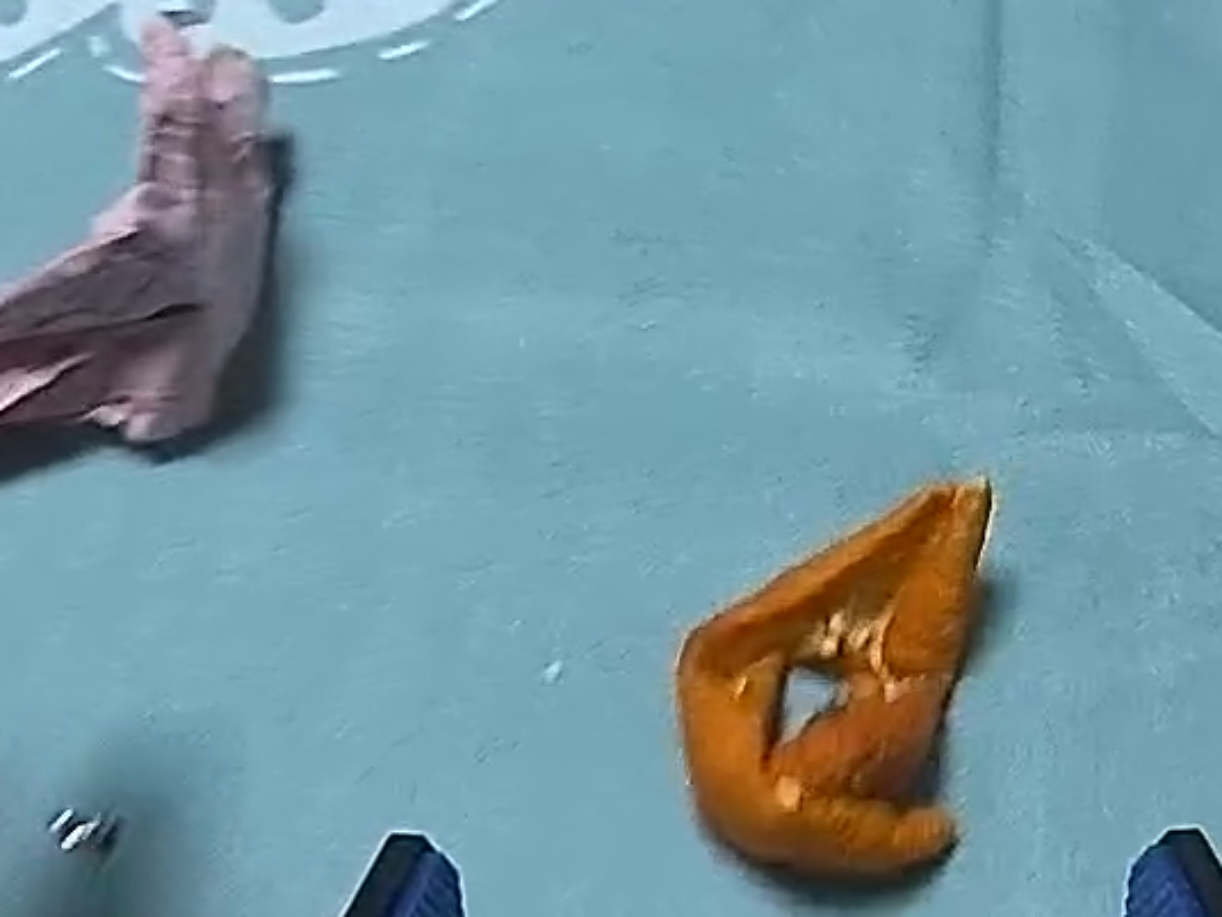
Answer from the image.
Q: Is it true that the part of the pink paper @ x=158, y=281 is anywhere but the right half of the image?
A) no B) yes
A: B
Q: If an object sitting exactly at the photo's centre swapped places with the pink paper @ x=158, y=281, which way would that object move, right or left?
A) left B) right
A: A
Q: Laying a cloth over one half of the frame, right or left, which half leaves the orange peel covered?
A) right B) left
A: A
